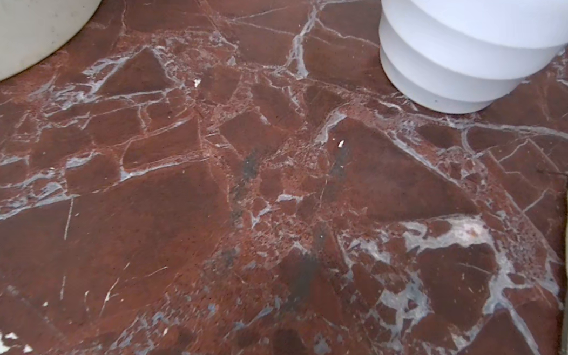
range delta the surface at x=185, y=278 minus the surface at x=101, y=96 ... -50 millimetres
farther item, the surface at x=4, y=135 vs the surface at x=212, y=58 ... the surface at x=212, y=58
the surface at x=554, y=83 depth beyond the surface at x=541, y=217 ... 55 millimetres
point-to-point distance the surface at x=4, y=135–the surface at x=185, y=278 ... 135 millimetres
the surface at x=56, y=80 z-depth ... 235 millimetres
